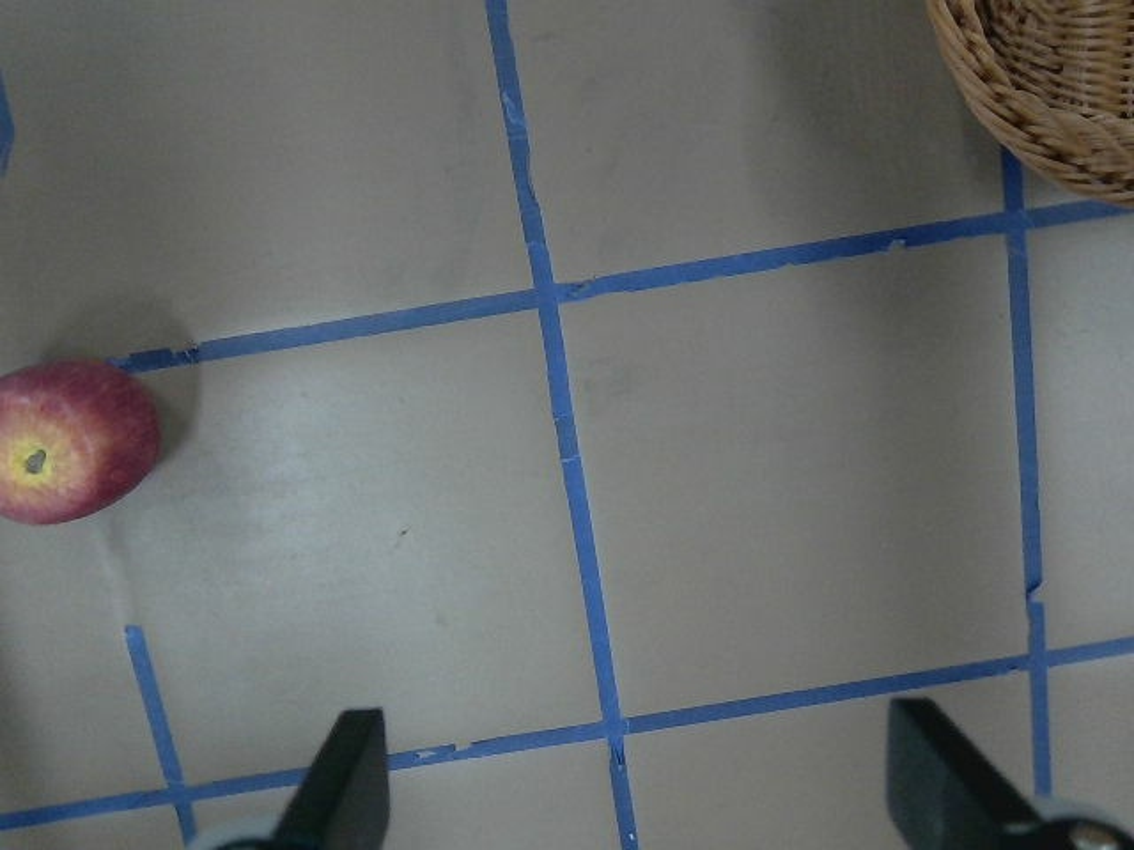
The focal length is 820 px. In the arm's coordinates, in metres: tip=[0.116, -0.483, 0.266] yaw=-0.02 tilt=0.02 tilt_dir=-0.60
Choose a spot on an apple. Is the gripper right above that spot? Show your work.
Apple: pixel (80, 434)
Going straight down, the gripper lands at: (586, 473)
Offset right in the image: about -0.222 m
Offset up in the image: about 0.035 m
Image right, in the arm's axes = (cos(yaw), sin(yaw)) = (cos(-0.02), sin(-0.02)) = (1.000, -0.020)
Image up, in the arm's axes = (-sin(yaw), cos(yaw)) = (0.020, 1.000)
Move = offset right * image right + offset up * image up = -0.222 * (1.000, -0.020) + 0.035 * (0.020, 1.000) = (-0.221, 0.039) m
Goal = tip + move = (0.116, -0.483) + (-0.221, 0.039) = (-0.105, -0.444) m
Distance to move = sqrt((-0.221)^2 + 0.039^2) = 0.224 m
Lined up (within 0.02 m)? 0.224 >= 0.02, so no
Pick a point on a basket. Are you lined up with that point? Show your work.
Basket: pixel (1040, 66)
Going straight down, the gripper lands at: (586, 473)
Offset right in the image: about 0.218 m
Offset up in the image: about 0.191 m
Image right, in the arm's axes = (cos(yaw), sin(yaw)) = (cos(-0.02), sin(-0.02)) = (1.000, -0.020)
Image up, in the arm's axes = (-sin(yaw), cos(yaw)) = (0.020, 1.000)
Move = offset right * image right + offset up * image up = 0.218 * (1.000, -0.020) + 0.191 * (0.020, 1.000) = (0.222, 0.187) m
Goal = tip + move = (0.116, -0.483) + (0.222, 0.187) = (0.338, -0.296) m
Distance to move = sqrt(0.222^2 + 0.187^2) = 0.290 m
Lined up (within 0.02 m)? 0.290 >= 0.02, so no
